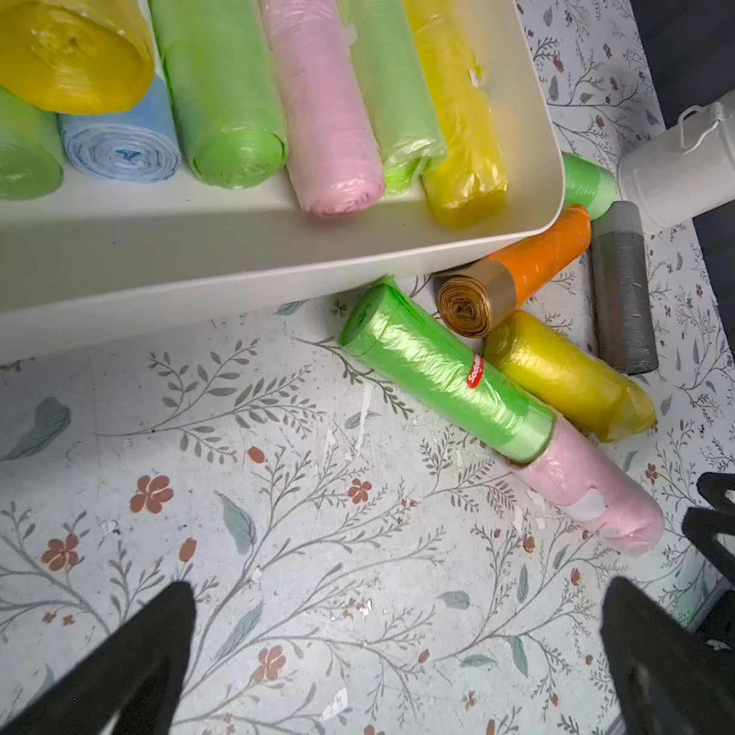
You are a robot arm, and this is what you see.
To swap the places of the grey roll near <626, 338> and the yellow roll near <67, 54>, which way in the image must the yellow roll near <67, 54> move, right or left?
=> right
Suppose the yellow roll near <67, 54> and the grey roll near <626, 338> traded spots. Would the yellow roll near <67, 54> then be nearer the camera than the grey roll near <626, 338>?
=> no
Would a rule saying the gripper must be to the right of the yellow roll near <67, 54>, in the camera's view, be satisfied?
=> yes
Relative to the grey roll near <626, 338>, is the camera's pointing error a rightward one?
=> no
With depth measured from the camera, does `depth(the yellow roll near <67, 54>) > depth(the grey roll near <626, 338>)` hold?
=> no
